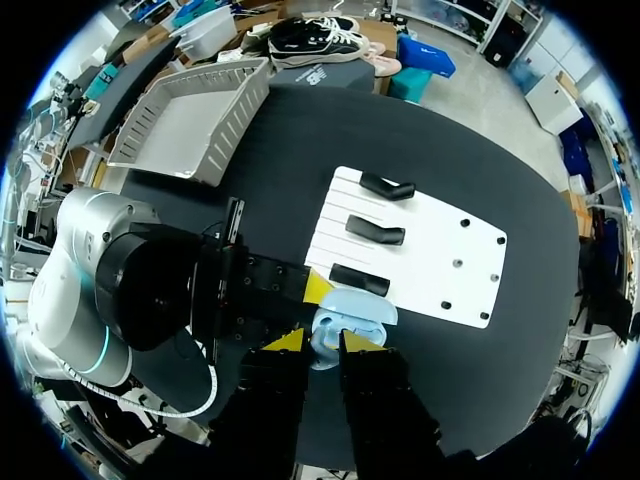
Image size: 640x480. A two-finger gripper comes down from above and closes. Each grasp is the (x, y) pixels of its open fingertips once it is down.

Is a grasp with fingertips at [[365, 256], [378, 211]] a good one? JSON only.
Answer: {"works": true}

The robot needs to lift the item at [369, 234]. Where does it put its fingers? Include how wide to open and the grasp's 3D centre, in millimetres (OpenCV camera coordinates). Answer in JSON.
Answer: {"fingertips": [[367, 249], [376, 217]], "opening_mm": 43, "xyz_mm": [59, -22, 257]}

